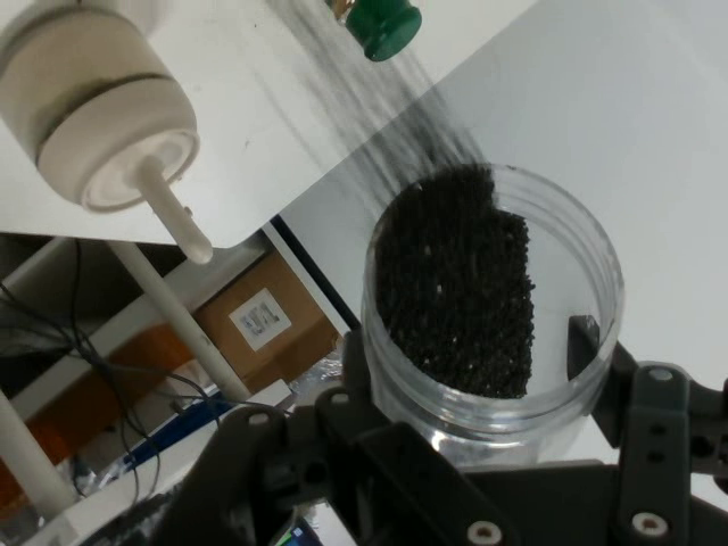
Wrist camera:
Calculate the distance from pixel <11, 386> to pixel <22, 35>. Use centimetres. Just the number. 156.2
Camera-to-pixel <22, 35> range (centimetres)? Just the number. 33.3
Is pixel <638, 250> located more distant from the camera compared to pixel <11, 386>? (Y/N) N.
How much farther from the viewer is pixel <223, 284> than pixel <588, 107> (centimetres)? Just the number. 51.2
